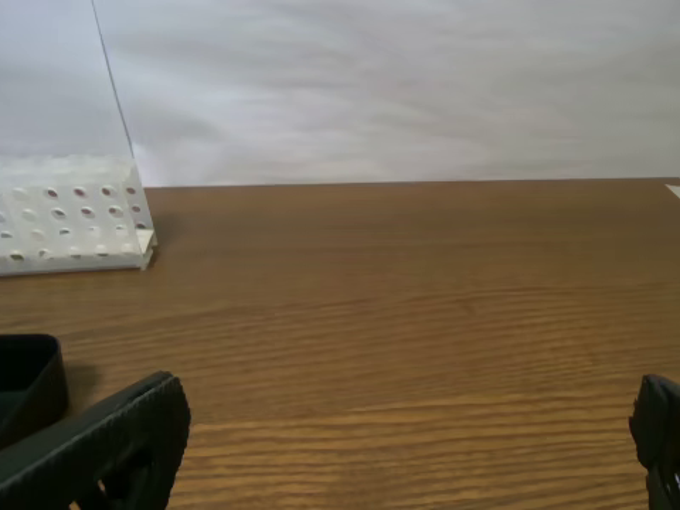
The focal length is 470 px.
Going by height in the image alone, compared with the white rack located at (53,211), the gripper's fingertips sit lower.
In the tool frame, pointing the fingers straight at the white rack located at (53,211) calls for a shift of 30.9 centimetres left and 7.6 centimetres down.
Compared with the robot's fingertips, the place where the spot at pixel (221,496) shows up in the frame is lower.
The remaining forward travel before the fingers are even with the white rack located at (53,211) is 28.6 centimetres.
